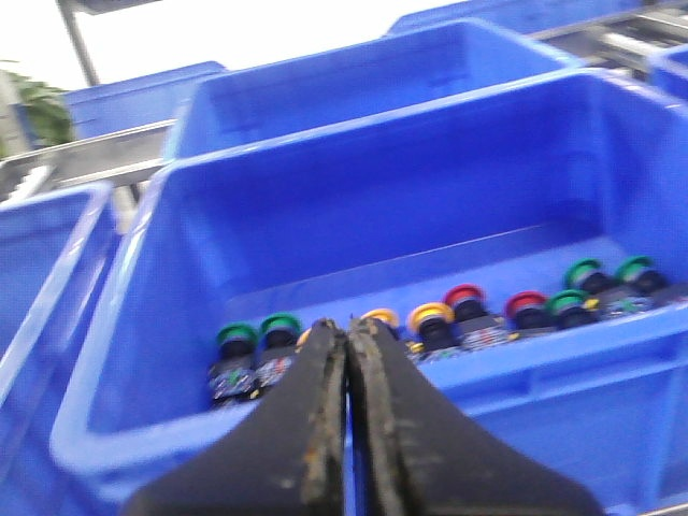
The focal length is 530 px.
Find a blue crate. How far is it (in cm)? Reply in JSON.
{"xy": [388, 74], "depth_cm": 80.4}
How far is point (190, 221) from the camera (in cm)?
50.1
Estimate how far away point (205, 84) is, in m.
0.773
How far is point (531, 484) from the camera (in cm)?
5.8
